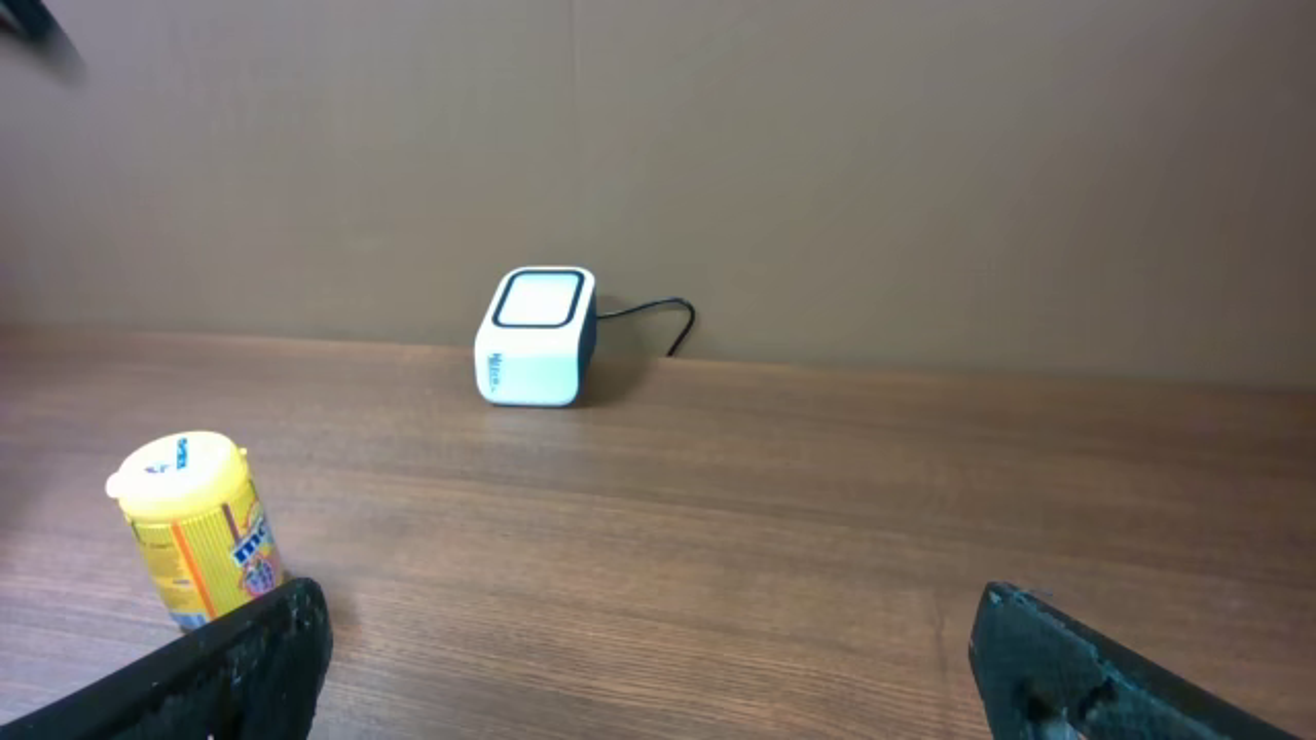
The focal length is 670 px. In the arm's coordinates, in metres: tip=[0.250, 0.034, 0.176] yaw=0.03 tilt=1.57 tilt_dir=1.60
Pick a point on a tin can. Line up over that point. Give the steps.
Tin can: at (179, 486)
Where the gripper would land: below the image
Gap right in the image ~ -0.230 m
Gap up in the image ~ 0.189 m
Image right, in the arm's axes = (cos(yaw), sin(yaw)) = (cos(0.03), sin(0.03)) = (1.000, 0.030)
Image up, in the arm's axes = (-sin(yaw), cos(yaw)) = (-0.030, 1.000)
Move = gap right * image right + gap up * image up = -0.230 * (1.000, 0.030) + 0.189 * (-0.030, 1.000) = (-0.236, 0.182) m
New position = tip + move = (0.250, 0.034) + (-0.236, 0.182) = (0.014, 0.216) m
Distance to move = sqrt((-0.236)**2 + 0.182**2) = 0.298 m
Lined up to begin with (within 0.02 m)? 0.298 >= 0.02, so no
